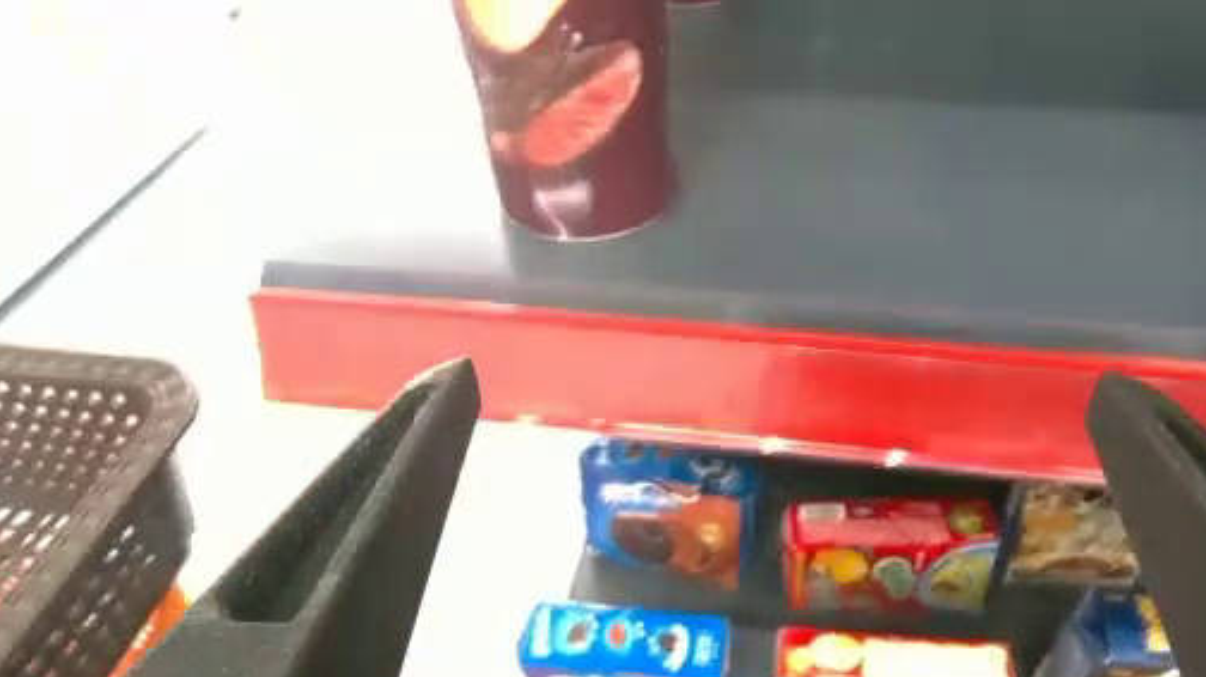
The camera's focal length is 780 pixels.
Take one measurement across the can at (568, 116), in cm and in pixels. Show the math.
Actual size ≈ 5.6 cm
Edges: (485, 120), (666, 112)
Size in pixels = √((666 - 485)² + (120 - 112)²) = 181 px
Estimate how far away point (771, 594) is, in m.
0.581
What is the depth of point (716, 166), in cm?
28.3
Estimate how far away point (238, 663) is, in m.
0.072
